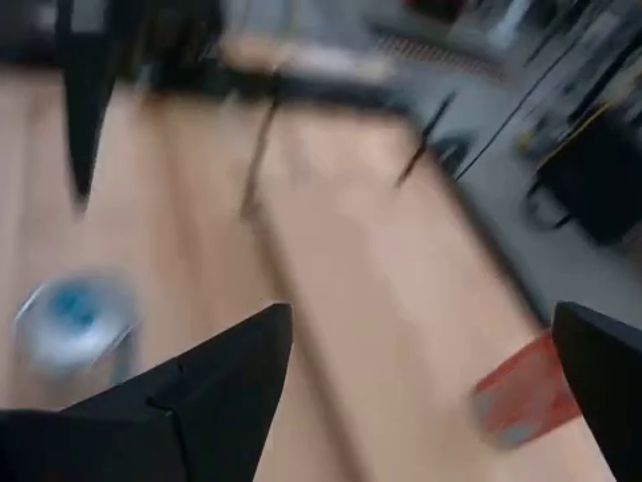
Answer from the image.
Operator: fingers to the can at pixel (76, 316) how far
Measure in centimetres. Number only.
Robot: 21.0
